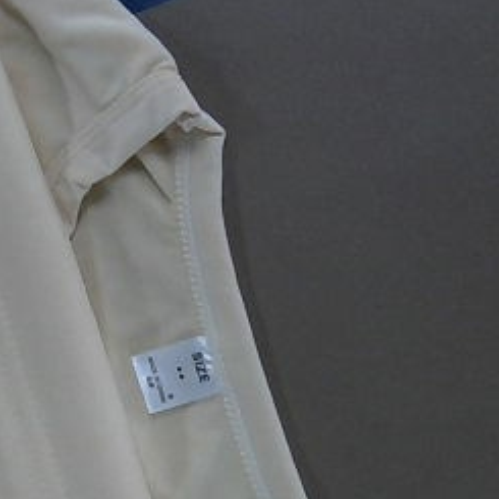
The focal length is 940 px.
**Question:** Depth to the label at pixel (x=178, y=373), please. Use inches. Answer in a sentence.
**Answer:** Looking through the camera, the label at pixel (x=178, y=373) is about 12.3 inches away.

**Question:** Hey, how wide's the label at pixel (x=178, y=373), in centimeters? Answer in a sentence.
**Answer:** The estimated width of the label at pixel (x=178, y=373) is 2.0 centimeters.

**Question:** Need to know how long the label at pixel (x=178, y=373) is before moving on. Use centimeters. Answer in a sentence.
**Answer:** The physical length of the label at pixel (x=178, y=373) comes to roughly 2.8 centimeters.

